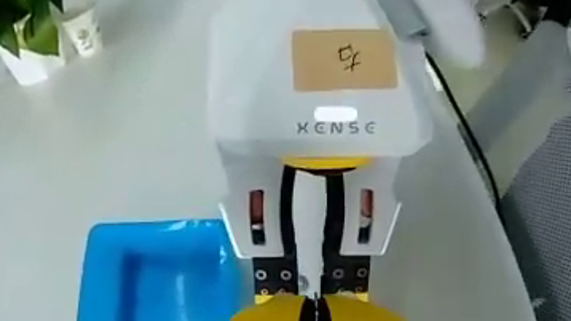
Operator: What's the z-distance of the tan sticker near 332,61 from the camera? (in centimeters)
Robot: 7.8 centimeters.
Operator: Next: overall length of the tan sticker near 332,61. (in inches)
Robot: 1.0 inches.
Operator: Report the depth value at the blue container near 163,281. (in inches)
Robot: 9.7 inches.
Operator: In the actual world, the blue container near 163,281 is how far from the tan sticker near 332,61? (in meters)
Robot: 0.253 meters.
